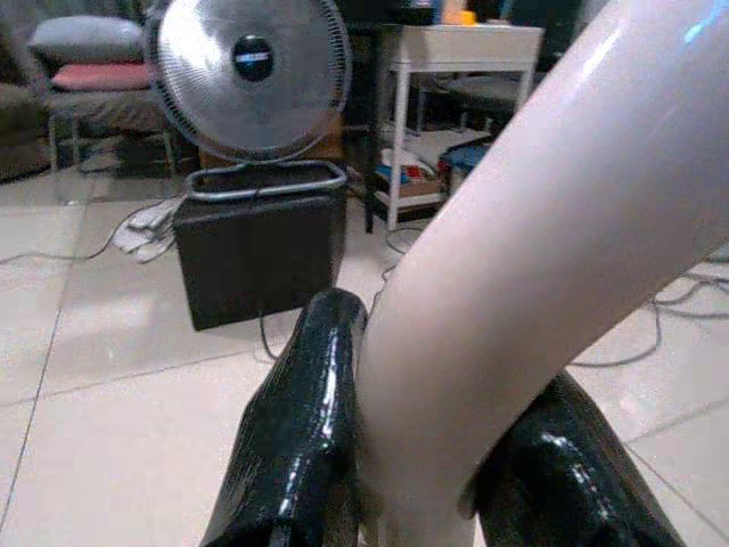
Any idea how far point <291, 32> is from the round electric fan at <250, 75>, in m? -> about 0.129 meters
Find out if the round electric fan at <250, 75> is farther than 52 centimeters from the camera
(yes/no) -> yes
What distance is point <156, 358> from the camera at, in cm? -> about 98.9 centimeters
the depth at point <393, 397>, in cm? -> about 6.0 centimeters
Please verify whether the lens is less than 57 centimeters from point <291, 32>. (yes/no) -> no
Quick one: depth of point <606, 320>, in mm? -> about 60 millimeters
